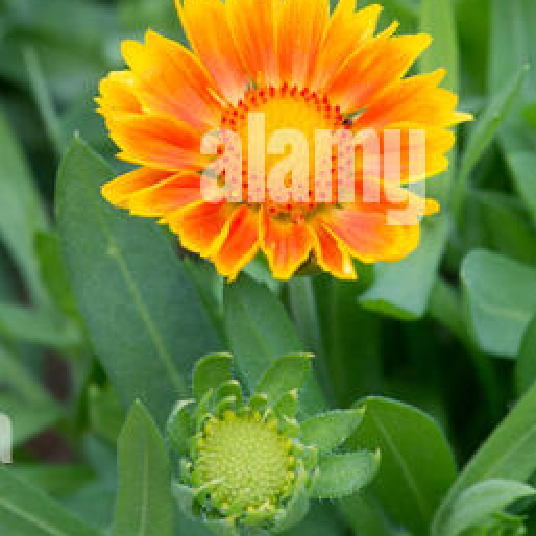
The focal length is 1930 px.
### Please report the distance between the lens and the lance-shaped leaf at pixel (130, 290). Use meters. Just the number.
0.420

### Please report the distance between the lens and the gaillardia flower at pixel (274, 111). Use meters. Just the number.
0.389

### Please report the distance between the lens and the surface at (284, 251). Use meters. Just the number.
0.366

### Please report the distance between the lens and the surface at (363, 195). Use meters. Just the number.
0.375

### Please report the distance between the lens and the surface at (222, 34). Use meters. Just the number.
0.379

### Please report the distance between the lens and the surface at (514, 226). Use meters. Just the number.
0.475

